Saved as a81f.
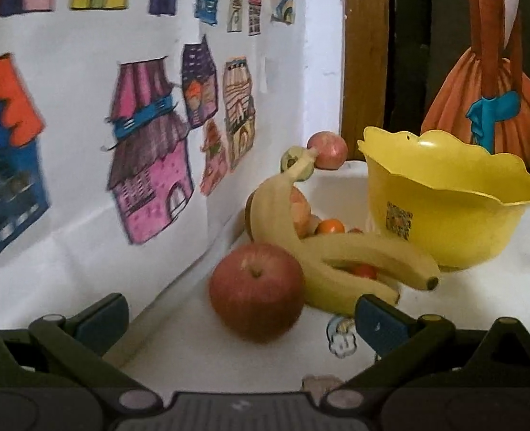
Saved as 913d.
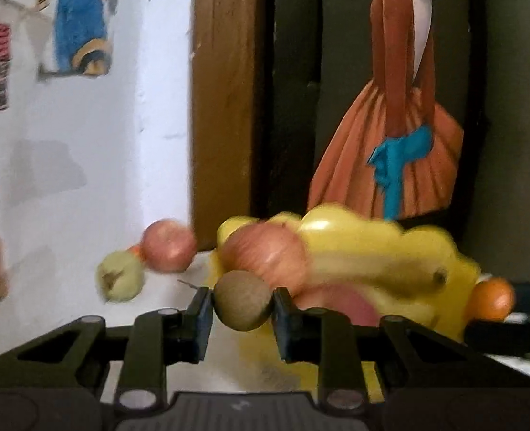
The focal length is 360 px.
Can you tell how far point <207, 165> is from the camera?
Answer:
0.446 m
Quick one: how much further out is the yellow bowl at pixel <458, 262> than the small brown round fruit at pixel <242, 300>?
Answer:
0.122 m
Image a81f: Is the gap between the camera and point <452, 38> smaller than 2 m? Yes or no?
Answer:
yes
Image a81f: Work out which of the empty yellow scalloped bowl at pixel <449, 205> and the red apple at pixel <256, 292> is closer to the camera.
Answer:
the red apple
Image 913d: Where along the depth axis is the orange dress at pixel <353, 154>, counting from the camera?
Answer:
0.767 m
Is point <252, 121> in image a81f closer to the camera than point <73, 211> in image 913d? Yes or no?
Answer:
no
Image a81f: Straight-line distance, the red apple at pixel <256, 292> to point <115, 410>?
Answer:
0.173 m
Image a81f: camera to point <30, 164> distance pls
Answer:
0.130 m
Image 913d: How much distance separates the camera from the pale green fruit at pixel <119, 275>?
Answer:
0.333 m
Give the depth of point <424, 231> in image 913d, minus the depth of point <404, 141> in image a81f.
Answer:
-0.111 m
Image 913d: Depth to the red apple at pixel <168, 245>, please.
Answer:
0.396 m
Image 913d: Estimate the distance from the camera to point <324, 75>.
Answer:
0.665 m
